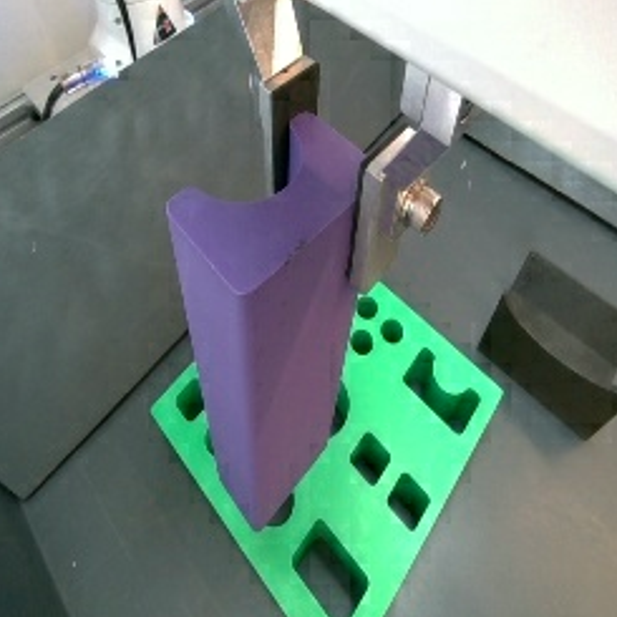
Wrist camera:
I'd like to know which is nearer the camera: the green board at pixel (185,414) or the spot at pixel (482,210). I'd say the green board at pixel (185,414).
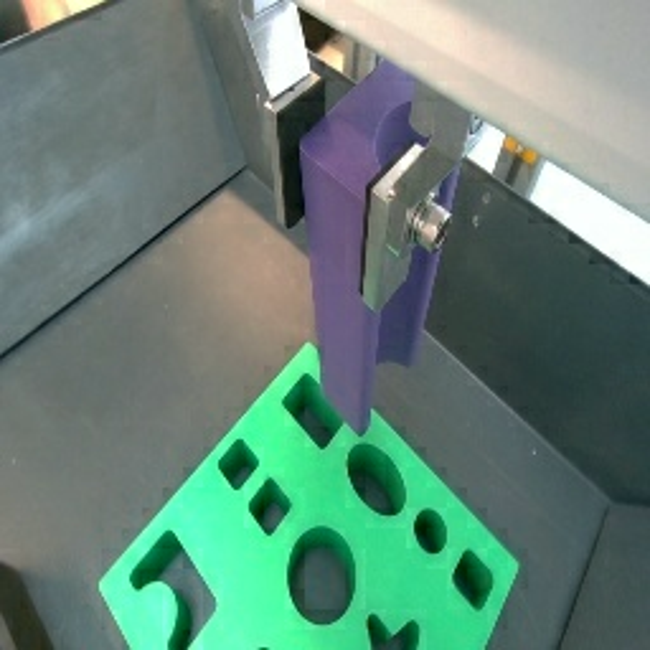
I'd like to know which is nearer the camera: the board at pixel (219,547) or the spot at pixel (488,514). I'd say the board at pixel (219,547).
